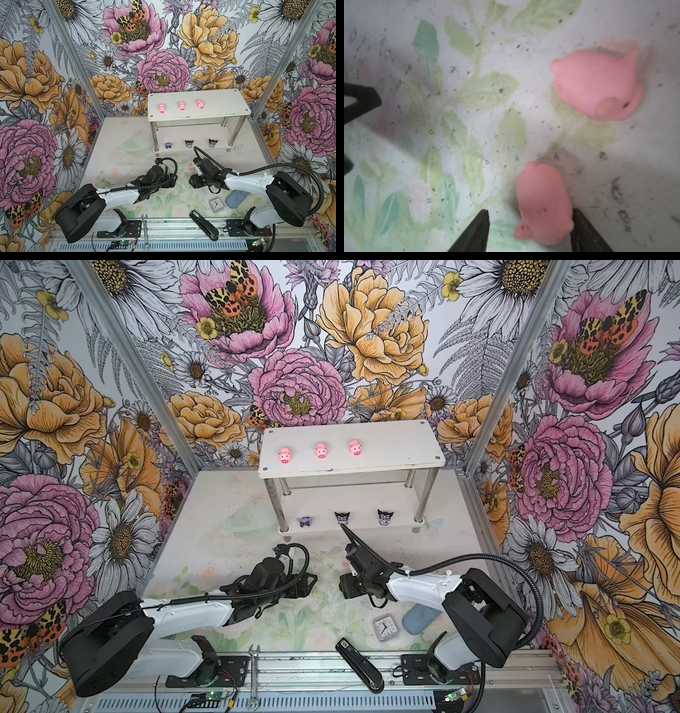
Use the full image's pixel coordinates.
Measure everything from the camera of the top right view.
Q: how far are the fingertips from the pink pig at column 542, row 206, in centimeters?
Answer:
2.0 cm
